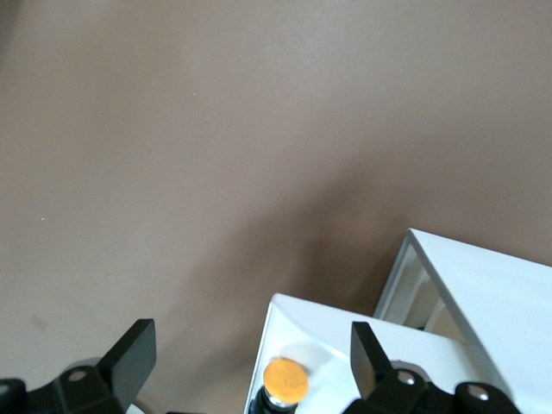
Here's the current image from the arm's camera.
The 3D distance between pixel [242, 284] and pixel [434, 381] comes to 335 millimetres.
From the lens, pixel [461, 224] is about 443 millimetres away.
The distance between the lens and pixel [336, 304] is 509 millimetres.
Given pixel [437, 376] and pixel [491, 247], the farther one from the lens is pixel [491, 247].
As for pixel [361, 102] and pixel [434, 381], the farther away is pixel [361, 102].
